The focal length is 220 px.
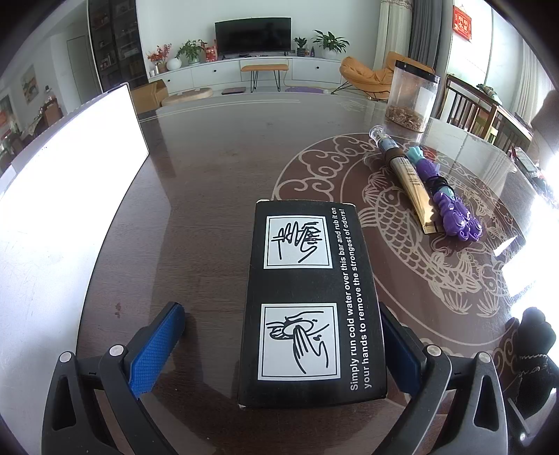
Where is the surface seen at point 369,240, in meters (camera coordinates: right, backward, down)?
(0.070, -0.147, -0.001)

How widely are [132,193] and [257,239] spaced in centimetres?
16.7

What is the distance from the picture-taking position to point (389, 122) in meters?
0.29

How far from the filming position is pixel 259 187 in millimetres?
180

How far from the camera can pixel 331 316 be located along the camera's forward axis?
0.264ft

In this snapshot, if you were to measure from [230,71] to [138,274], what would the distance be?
2.80 metres

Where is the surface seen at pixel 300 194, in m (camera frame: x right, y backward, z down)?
(0.022, -0.174, -0.040)

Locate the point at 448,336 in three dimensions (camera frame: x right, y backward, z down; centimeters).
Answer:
(11.8, -9.9, 6.4)

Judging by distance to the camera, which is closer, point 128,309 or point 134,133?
point 128,309

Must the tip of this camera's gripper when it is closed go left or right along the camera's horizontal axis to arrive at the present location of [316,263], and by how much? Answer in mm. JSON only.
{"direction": "right", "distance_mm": 19}

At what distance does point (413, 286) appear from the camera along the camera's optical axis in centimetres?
12.4

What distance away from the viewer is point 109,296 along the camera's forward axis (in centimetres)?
11.9

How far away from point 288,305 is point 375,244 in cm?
9.4

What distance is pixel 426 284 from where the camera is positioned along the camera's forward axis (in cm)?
12.4

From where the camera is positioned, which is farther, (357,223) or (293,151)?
(293,151)

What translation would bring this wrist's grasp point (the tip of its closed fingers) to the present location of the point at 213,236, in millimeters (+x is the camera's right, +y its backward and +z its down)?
(-43, -19, -39)

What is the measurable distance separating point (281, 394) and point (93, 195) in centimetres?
19.3

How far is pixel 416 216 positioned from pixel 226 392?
0.20 m

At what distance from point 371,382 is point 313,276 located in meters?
0.05

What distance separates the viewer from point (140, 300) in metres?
0.12

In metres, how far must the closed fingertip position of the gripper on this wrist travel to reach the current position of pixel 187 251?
0.07

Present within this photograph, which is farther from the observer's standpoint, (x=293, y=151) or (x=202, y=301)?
(x=293, y=151)

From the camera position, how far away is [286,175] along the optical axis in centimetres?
19.0

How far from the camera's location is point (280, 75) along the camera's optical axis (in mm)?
1976

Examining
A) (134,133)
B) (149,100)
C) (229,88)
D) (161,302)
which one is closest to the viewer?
(161,302)

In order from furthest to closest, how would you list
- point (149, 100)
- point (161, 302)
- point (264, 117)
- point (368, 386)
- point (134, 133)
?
point (149, 100) > point (264, 117) > point (134, 133) > point (161, 302) > point (368, 386)

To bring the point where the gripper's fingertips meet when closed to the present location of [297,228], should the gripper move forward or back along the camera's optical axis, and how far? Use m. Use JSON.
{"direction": "back", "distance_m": 0.023}
